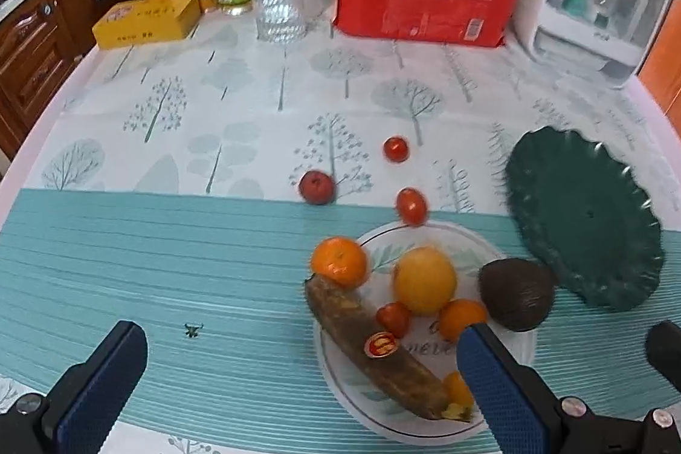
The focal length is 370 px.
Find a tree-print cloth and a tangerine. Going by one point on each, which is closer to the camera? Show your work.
Tree-print cloth: at (160, 210), depth ≈ 36.2 cm
Tangerine: at (338, 259), depth ≈ 28.9 cm
Depths: 28.9 < 36.2
Closer to the camera: tangerine
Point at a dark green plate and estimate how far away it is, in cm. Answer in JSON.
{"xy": [583, 216], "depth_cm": 32.8}
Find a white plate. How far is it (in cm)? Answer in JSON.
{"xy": [382, 415], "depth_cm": 25.3}
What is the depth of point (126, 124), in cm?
43.7
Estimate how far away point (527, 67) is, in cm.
49.3
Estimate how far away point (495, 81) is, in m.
0.47
